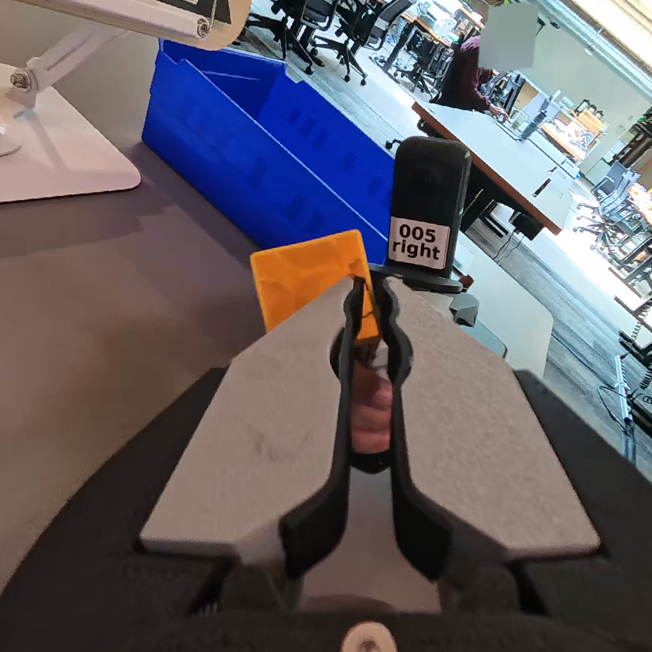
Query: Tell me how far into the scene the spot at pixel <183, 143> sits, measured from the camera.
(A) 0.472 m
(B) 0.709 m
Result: (A)
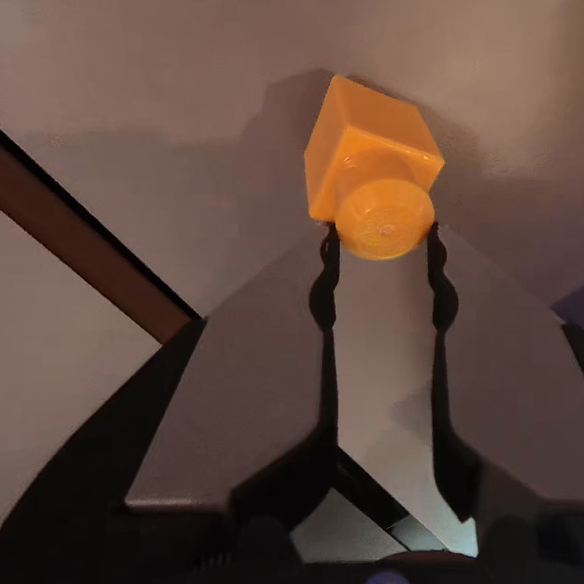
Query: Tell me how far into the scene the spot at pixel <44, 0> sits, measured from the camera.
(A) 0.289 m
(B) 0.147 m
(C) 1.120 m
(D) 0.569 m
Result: (B)
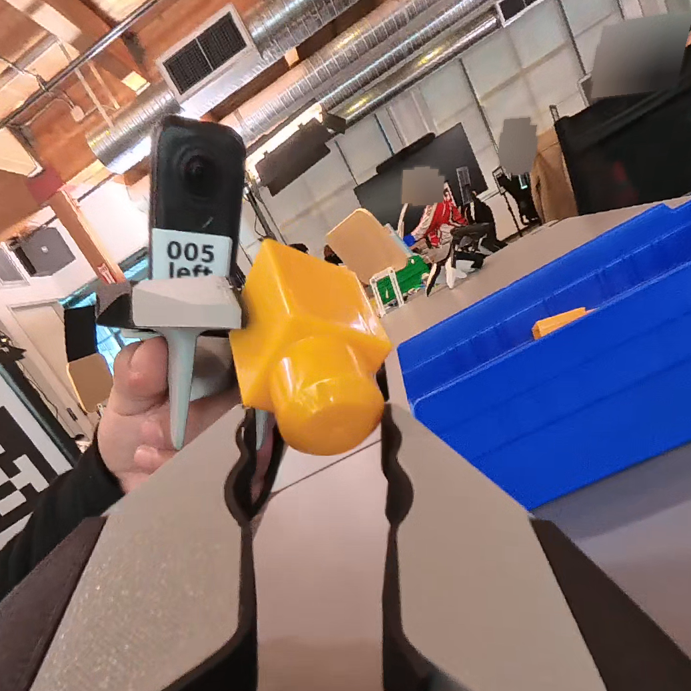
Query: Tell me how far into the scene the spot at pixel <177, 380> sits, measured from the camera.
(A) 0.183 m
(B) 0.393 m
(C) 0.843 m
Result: (A)
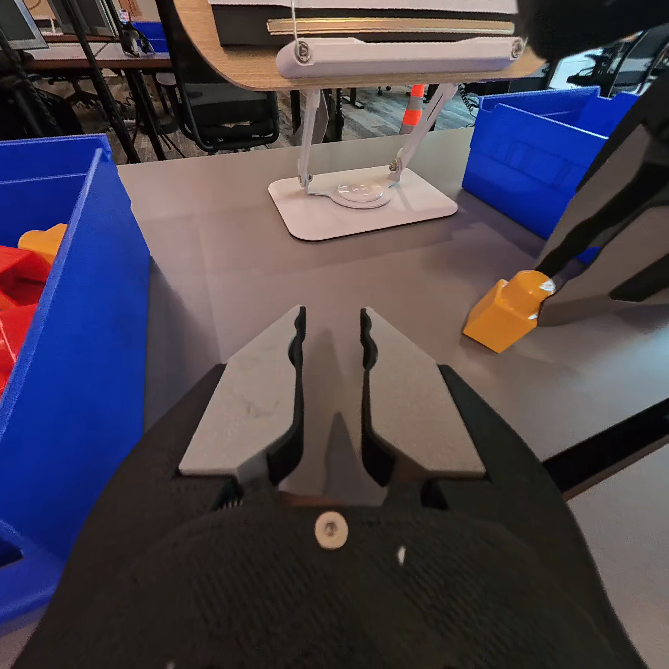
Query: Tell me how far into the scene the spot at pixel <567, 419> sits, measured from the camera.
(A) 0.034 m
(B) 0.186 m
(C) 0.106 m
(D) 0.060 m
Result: (B)
